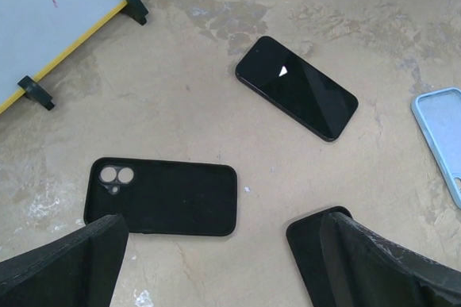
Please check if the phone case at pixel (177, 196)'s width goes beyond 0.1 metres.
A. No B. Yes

A

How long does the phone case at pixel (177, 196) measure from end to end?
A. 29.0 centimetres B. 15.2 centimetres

B

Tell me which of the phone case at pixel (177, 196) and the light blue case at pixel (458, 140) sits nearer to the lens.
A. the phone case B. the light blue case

A

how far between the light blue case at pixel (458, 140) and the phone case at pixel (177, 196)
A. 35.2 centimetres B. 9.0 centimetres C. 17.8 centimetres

A

